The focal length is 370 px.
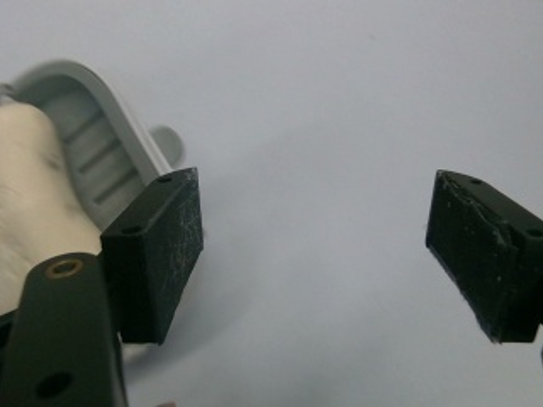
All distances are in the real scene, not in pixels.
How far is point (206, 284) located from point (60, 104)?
11.1 centimetres

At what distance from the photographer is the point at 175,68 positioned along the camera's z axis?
232 millimetres

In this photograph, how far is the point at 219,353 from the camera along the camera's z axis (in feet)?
0.59

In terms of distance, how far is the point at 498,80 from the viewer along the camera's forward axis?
262 millimetres

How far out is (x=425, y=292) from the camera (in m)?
0.20

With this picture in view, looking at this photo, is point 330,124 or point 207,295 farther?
point 330,124

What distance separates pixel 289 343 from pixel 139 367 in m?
0.07

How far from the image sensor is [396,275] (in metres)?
0.20

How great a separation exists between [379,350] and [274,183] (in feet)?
0.35

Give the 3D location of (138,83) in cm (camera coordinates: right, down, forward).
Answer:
(-7.9, -7.2, 22.4)

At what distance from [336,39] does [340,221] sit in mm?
136

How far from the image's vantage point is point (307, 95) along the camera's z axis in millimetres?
239

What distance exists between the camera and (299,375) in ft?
0.59

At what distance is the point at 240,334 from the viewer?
183mm

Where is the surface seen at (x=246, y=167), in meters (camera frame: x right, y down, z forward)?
(-0.014, -0.021, 0.215)

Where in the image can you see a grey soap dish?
(106, 128)

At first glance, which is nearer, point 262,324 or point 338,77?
point 262,324

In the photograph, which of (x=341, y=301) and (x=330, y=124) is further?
(x=330, y=124)
